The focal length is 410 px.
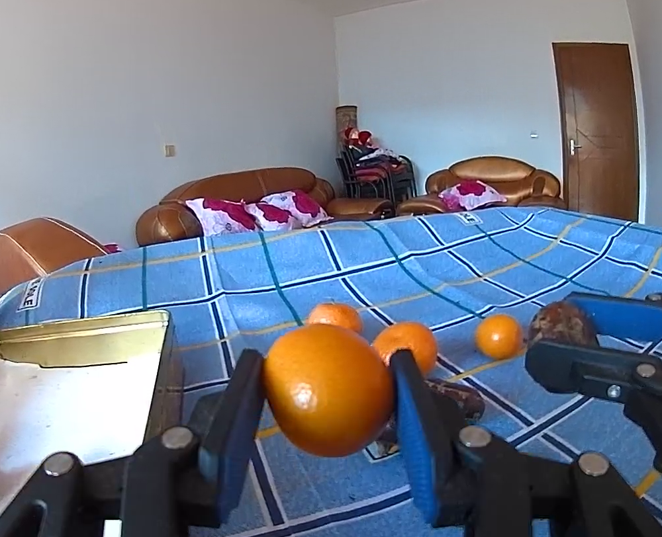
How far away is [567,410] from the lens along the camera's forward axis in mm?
215

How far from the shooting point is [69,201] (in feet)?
7.12

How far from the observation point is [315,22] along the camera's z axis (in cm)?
410.3

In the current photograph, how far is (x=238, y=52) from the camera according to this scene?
10.599 feet

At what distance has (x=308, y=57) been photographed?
160.26 inches

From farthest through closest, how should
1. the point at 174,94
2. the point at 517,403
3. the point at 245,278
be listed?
the point at 174,94, the point at 245,278, the point at 517,403

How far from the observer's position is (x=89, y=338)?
0.30m

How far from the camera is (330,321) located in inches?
12.84

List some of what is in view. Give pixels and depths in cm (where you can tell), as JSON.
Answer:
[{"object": "blue plaid tablecloth", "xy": [471, 263], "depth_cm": 49.5}, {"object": "gold tin box", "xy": [73, 336], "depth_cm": 29.4}, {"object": "large orange", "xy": [328, 389], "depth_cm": 9.8}, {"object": "dark fruit", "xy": [461, 399]}, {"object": "brown fruit", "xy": [563, 324], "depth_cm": 14.4}]

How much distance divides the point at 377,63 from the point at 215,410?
4911 mm

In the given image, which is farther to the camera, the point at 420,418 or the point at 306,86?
the point at 306,86

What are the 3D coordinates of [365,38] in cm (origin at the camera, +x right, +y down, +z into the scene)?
(41.8, -276.2, 428.3)

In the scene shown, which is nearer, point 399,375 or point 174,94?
point 399,375

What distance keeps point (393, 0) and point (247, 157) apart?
2581mm

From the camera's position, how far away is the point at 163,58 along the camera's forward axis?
2.60 m

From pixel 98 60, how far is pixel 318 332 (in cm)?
295.0

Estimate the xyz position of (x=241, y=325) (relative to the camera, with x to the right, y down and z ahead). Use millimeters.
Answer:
(-89, 57, 395)

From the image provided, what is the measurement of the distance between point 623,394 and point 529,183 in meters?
3.93
